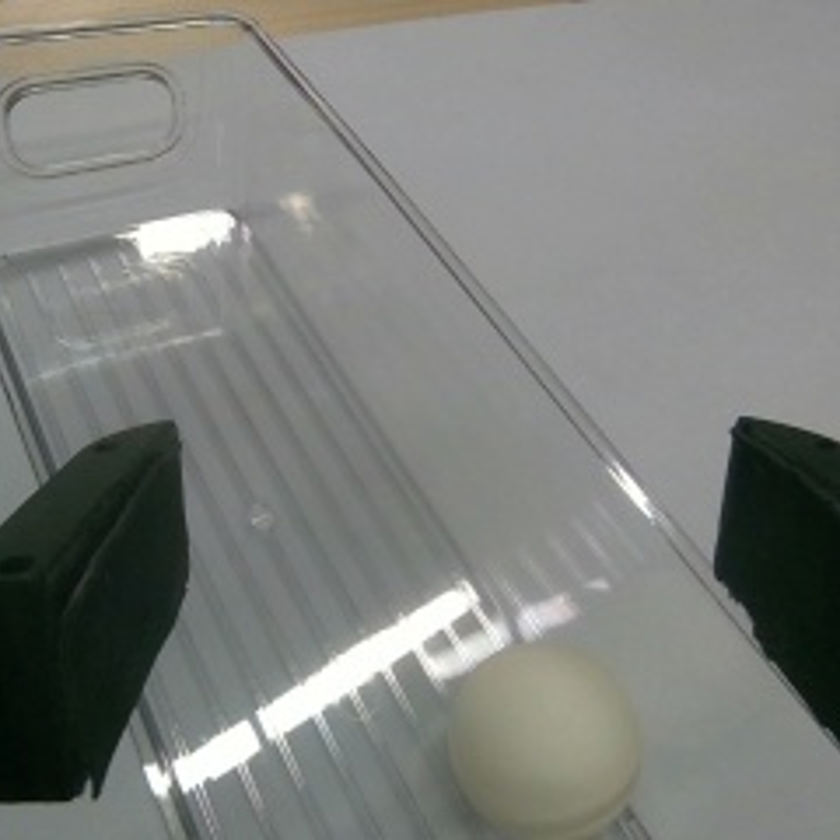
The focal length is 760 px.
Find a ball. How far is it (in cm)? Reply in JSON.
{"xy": [544, 733], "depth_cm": 14.9}
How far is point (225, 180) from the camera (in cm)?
27.9
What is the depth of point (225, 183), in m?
0.281
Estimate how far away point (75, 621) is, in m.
0.067
